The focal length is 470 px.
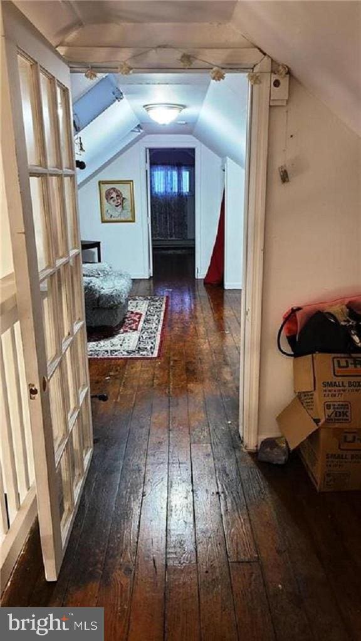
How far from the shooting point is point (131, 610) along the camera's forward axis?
157cm

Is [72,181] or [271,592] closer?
[271,592]

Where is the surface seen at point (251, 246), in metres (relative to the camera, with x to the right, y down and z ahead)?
(0.34, -0.36, 2.29)

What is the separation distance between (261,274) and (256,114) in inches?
28.6

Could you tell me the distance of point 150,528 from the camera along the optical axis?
1968 mm

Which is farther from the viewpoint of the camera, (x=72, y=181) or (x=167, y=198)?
(x=167, y=198)

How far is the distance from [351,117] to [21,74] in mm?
1341

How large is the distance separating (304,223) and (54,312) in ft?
4.12

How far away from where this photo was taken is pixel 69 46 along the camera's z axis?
2.00m

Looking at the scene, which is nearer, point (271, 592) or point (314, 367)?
point (271, 592)

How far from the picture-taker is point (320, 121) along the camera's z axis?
215 centimetres

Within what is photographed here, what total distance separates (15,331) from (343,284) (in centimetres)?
156

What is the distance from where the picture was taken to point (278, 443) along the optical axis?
2404 mm

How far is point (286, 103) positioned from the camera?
2.12 meters

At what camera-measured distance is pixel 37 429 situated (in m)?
1.51

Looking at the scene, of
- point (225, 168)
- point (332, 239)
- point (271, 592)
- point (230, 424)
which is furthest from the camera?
point (225, 168)

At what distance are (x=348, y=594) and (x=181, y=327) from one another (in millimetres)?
3327

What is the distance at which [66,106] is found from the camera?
6.48 feet

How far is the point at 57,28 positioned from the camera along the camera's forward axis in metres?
1.87

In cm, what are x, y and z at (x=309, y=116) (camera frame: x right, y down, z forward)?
(59, -93, 214)

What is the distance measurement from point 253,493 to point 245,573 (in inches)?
19.1

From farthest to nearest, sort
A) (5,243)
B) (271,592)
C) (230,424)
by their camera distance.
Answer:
(230,424), (5,243), (271,592)

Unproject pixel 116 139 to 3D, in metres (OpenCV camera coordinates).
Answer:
(-0.78, -2.23, 5.81)
